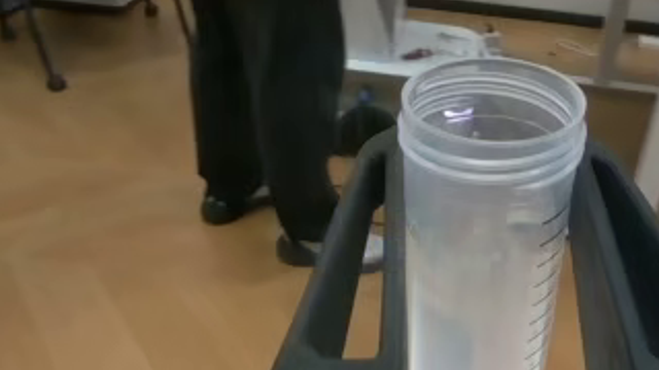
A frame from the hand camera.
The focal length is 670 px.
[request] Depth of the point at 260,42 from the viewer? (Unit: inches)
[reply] About 49 inches.
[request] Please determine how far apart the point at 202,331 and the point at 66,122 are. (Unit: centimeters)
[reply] About 103 centimeters, straight-line.
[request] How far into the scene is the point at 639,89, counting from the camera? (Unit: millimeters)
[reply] About 2369 millimeters from the camera.
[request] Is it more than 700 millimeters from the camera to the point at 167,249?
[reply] Yes
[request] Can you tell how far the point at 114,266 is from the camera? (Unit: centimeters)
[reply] Close to 161 centimeters.
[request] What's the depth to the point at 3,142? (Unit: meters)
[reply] Maybe 2.06 meters.
